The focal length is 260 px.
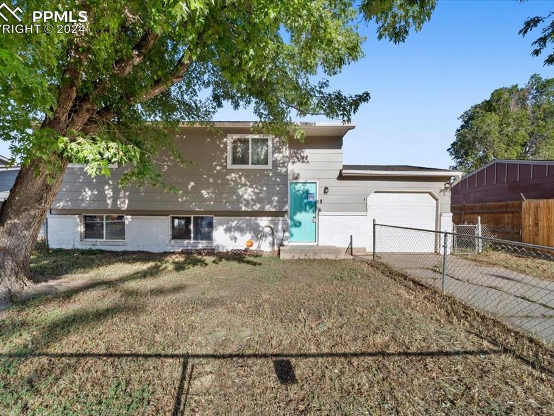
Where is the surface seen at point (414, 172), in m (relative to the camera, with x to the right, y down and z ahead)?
(4.33, -1.11, 8.22)

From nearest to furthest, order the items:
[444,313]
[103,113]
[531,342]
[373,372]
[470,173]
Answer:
1. [373,372]
2. [531,342]
3. [444,313]
4. [103,113]
5. [470,173]

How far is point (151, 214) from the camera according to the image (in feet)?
27.7

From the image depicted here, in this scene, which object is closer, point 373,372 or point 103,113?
point 373,372

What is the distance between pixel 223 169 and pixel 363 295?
5552 mm

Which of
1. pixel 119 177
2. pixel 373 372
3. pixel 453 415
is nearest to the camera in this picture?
pixel 453 415

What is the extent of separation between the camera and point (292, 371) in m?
2.47

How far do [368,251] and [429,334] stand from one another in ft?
18.6

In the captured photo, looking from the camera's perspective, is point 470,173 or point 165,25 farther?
point 470,173

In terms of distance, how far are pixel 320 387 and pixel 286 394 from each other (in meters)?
0.31

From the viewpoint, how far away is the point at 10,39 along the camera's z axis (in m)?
2.65

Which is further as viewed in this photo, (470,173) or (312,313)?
(470,173)

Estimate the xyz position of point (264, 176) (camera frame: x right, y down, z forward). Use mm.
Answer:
(-384, -981, 8125)

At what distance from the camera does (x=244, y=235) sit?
845 cm

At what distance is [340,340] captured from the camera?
118 inches

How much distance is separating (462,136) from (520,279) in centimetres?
1977

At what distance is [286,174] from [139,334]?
236 inches

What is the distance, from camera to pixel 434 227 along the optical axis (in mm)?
8606

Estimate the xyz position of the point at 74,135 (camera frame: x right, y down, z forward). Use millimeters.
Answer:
(-3065, -1100, 3930)

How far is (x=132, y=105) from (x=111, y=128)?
634mm

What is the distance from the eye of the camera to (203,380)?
7.74 ft

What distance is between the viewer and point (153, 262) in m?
7.01

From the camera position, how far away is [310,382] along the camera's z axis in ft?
7.60
